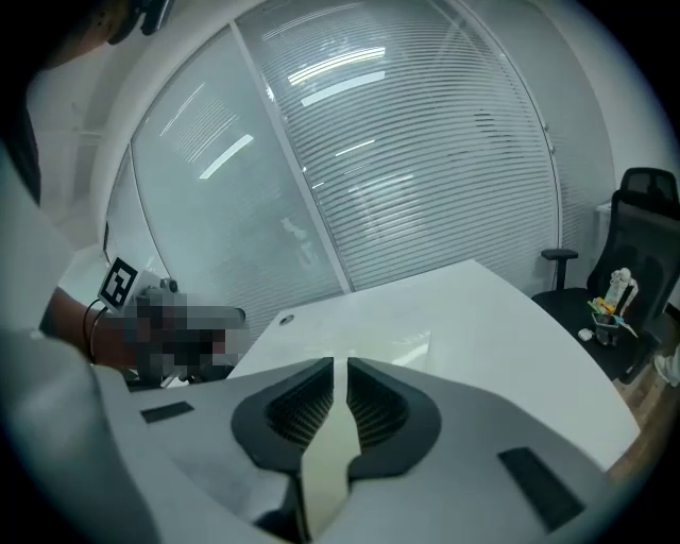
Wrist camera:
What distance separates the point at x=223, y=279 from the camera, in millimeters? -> I'd say 676 mm.
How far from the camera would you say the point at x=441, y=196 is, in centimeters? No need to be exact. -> Estimated at 45 cm.
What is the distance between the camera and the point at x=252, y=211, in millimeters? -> 541 mm or so.
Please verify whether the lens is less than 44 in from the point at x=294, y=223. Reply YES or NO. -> YES
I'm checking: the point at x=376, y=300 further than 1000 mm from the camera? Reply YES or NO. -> NO
